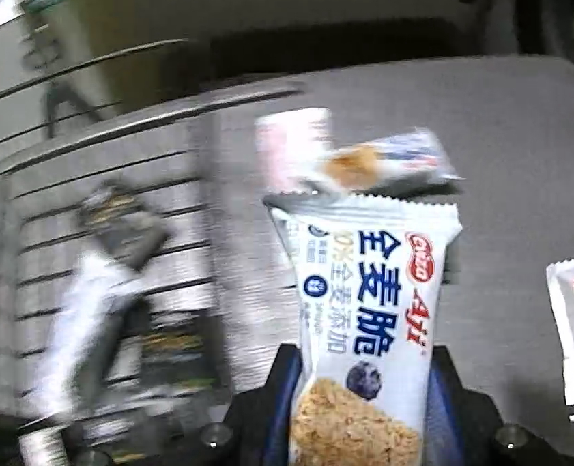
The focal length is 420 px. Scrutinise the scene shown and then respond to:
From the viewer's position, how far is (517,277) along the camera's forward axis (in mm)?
271

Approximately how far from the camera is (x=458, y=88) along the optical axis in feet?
1.188

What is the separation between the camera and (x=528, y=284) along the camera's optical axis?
26.8cm

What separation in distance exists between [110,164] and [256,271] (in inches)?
6.47

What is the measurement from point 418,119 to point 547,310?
19.4cm

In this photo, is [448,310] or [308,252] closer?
[308,252]

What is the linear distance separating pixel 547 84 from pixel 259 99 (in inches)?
11.94

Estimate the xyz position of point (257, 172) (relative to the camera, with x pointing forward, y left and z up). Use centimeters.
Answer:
(32.2, 2.3, 4.6)

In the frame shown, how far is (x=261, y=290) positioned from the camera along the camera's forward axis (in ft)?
0.911

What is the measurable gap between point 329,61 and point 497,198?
755mm

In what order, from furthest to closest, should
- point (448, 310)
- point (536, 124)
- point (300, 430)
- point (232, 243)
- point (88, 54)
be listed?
point (88, 54) → point (536, 124) → point (232, 243) → point (448, 310) → point (300, 430)

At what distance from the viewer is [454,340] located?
0.253 m

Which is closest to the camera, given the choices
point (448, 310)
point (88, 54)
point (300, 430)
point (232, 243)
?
point (300, 430)

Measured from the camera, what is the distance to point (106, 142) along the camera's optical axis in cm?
34.6

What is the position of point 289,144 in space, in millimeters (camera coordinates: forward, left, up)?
(324, -1, 69)

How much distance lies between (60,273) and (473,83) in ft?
1.324

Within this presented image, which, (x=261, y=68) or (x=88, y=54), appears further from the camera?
(x=261, y=68)

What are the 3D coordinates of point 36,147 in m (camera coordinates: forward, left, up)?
(0.350, 0.246, 0.082)

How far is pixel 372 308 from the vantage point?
0.100 m

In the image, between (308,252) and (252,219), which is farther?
(252,219)

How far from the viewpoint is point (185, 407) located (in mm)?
206

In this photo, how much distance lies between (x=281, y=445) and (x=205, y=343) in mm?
160

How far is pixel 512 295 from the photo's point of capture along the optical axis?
10.43 inches
